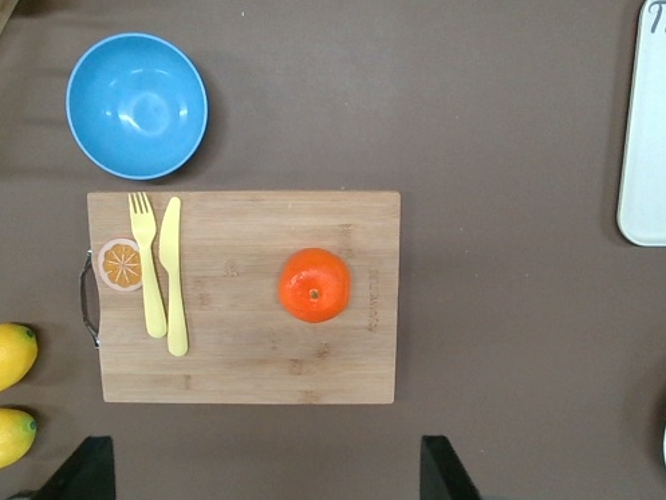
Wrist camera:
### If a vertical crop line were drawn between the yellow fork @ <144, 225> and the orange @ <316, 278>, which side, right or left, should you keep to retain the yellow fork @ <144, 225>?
left

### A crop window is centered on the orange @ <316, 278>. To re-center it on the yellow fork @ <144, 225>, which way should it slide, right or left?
left

